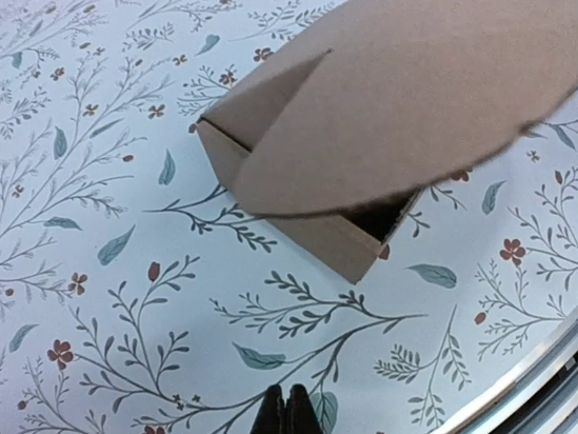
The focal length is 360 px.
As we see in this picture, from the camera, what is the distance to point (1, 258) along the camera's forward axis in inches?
8.04

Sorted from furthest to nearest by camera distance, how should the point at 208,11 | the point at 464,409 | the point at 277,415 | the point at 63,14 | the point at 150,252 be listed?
the point at 63,14 > the point at 208,11 > the point at 150,252 > the point at 464,409 > the point at 277,415

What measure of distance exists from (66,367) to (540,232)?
1.026 feet

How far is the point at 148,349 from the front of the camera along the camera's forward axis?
18.1 centimetres

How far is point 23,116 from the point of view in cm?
25.6

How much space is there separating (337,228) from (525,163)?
170 millimetres

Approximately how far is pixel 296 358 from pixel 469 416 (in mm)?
104

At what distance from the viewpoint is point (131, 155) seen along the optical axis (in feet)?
0.757

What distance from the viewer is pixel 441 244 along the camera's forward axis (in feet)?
0.651

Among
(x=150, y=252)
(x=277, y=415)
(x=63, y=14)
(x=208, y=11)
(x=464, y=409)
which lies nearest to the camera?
(x=277, y=415)

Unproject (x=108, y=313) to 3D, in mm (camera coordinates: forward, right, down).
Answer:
(189, -106, 57)

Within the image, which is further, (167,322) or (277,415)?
(167,322)

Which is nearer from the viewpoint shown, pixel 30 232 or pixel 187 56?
pixel 30 232

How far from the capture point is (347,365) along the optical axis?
6.92 inches

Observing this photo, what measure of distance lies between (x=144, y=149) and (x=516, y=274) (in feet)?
0.843

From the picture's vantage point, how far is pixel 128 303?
192 mm

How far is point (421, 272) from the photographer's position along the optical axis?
0.193 metres

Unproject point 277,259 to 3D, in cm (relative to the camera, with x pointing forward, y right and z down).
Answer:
(19.9, -0.6, 2.4)

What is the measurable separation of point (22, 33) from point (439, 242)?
488mm

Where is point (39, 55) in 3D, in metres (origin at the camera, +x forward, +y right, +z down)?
(0.289, -0.262, -0.170)

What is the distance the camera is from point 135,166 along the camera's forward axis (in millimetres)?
227

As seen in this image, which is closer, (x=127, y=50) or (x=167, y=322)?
(x=167, y=322)

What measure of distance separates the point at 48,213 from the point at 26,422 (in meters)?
0.146
